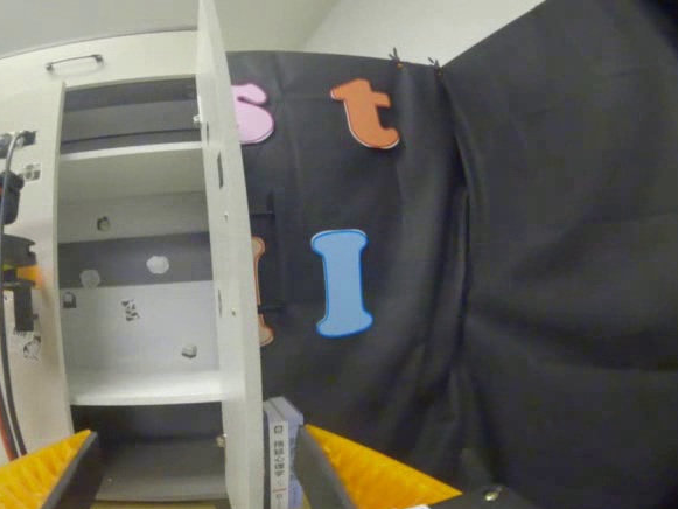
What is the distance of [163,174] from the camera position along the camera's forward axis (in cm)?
63.9

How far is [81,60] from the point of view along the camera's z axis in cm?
50.3

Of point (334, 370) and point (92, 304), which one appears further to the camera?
point (334, 370)

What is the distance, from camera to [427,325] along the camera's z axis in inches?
42.56

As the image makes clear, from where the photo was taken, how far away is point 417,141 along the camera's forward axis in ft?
3.699

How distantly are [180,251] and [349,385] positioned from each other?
62.6 centimetres

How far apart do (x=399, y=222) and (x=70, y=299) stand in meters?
0.921

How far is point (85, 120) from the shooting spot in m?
0.613

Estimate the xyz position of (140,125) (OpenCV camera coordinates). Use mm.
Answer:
(-411, -340, 703)

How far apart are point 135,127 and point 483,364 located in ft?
3.877

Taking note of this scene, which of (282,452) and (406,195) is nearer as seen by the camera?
(282,452)

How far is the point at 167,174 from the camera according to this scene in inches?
25.26

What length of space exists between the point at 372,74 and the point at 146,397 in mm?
1230

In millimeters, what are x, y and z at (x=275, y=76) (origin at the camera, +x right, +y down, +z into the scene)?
(-145, -631, 1050)

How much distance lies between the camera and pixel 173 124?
0.739 metres

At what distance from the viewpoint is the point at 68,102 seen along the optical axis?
0.525 meters

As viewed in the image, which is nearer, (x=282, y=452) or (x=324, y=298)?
(x=282, y=452)

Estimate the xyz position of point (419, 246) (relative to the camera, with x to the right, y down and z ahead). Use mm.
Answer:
(239, -27, 1083)

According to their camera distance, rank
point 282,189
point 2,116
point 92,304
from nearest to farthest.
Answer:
point 2,116 → point 92,304 → point 282,189

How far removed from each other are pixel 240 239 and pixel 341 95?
965 mm

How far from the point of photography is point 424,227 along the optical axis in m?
1.086

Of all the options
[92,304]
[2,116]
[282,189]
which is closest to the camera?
[2,116]

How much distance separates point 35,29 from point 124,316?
201.1 centimetres
